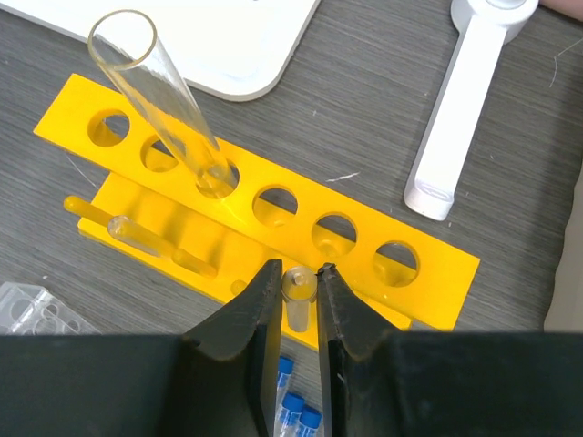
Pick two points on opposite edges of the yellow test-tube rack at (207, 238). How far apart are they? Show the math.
Real size ≈ 21.1 cm
Opposite edges: (64, 149), (452, 326)
Apparent size = √((452 − 64)² + (326 − 149)²) = 426 px
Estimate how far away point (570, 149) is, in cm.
29.4
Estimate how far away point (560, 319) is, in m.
0.239
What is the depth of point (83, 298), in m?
0.268
